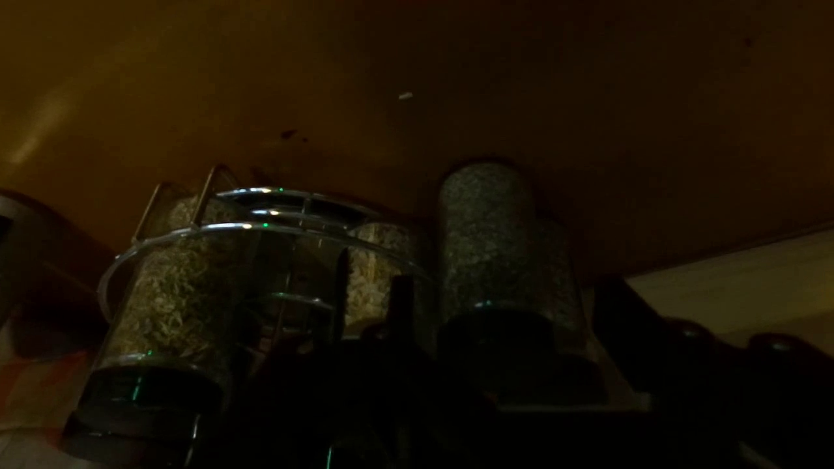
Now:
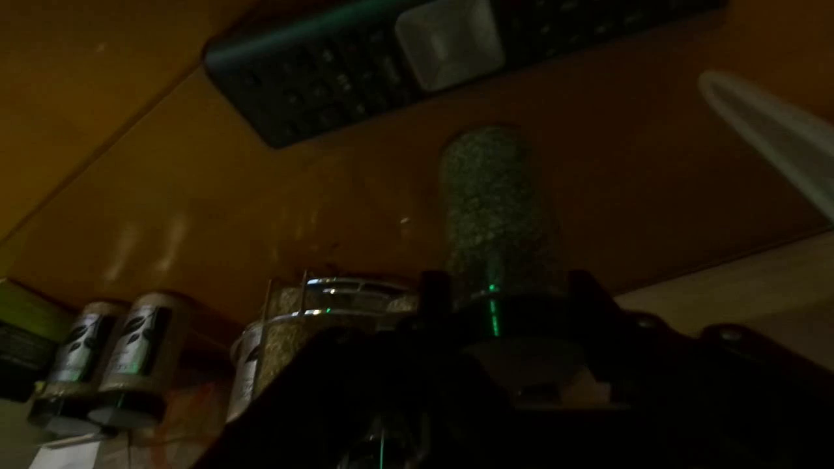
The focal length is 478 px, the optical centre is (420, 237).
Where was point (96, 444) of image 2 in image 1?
out of view
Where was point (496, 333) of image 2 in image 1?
moved
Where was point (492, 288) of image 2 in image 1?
moved
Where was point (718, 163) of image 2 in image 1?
out of view
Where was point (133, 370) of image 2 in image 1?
out of view
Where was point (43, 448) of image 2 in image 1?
out of view
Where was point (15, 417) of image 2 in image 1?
out of view
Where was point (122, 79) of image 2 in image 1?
out of view
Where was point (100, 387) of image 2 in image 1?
out of view
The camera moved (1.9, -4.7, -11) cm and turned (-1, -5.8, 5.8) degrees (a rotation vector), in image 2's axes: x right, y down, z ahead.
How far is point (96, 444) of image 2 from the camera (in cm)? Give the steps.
Match in image 1: out of view, so can't triangulate
Depth ≈ 39.9 cm
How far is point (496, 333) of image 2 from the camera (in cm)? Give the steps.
Match in image 1: it moved, so can't triangulate
Depth ≈ 13.8 cm
